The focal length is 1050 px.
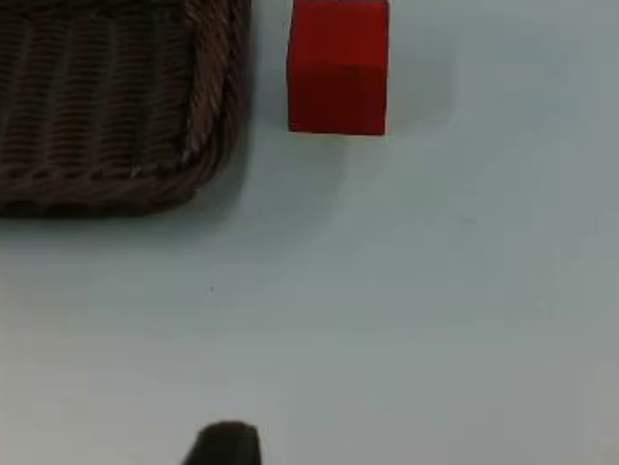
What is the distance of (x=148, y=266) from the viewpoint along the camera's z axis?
0.47m

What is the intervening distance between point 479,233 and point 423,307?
0.163 ft

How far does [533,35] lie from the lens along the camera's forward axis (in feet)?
1.86

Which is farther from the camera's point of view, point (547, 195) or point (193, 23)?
point (193, 23)

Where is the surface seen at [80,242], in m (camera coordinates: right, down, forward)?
(-0.105, 0.004, 0.484)

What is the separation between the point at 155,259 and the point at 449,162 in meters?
0.15

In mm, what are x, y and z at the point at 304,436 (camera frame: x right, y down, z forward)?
(-2, 81, 420)

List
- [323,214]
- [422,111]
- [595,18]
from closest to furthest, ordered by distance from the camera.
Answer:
[323,214] < [422,111] < [595,18]

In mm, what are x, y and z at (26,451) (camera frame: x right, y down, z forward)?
(-111, 86, 419)

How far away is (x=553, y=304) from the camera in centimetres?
45.7

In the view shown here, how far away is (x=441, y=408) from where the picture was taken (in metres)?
0.43

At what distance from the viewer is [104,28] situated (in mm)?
558

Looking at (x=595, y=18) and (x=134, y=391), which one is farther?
(x=595, y=18)

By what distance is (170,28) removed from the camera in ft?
1.83

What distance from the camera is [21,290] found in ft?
1.53

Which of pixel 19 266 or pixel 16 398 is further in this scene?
pixel 19 266

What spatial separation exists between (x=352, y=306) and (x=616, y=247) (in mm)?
123

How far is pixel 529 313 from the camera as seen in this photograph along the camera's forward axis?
17.92 inches

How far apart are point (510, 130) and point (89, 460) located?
0.838 feet

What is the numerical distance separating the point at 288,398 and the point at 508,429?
8.8cm

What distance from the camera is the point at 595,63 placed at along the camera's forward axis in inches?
21.74

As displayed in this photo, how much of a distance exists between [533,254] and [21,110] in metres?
0.26

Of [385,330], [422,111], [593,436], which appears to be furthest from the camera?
[422,111]
